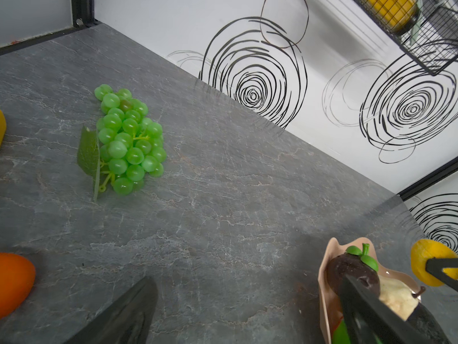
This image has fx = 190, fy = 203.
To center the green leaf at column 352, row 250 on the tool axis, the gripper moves 14.0 cm to the right and 11.0 cm down.
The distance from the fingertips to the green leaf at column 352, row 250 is 21.7 cm.
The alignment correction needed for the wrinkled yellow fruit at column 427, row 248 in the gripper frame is 23.8 cm to the right and 10.7 cm down.
